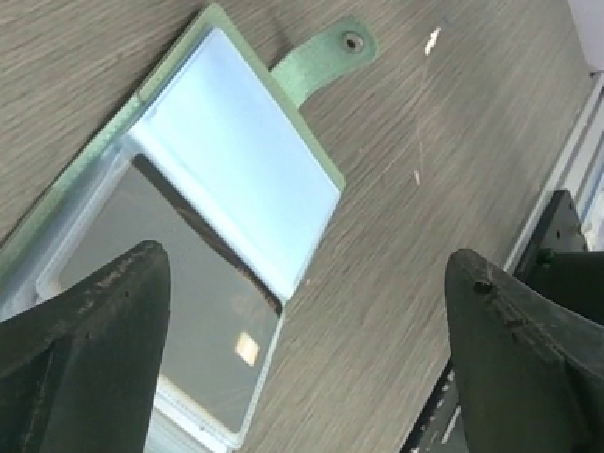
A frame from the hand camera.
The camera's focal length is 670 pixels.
From the viewpoint of this photo, pixel (109, 290) is eleven centimetres away.
From the lens, pixel (260, 361) is about twenty-four centimetres away.
Pixel (98, 231) sits twenty centimetres from the camera.
The distance between the camera and pixel (220, 182) comes out to twenty-five centimetres.
